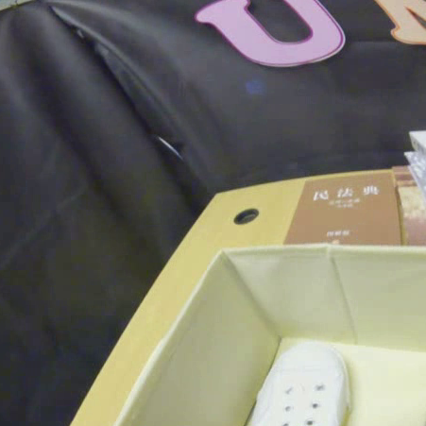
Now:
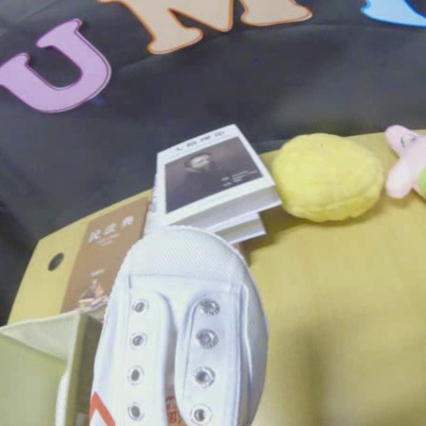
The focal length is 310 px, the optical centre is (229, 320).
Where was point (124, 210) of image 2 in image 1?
[361, 179]
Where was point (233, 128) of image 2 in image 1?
out of view
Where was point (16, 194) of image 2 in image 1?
[203, 137]
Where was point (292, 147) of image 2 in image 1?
out of view
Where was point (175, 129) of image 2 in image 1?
[408, 117]
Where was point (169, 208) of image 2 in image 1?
out of view
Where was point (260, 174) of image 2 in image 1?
out of view
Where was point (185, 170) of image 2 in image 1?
out of view
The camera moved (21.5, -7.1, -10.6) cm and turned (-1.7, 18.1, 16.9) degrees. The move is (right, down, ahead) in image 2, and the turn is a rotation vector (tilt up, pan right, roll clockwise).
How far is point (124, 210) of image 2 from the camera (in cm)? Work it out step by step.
In image 1: (361, 179)
Lens distortion: too large to triangulate
Depth ~ 60.1 cm
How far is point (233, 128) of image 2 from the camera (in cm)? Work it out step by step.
In image 1: out of view, so can't triangulate
Depth ~ 48.9 cm
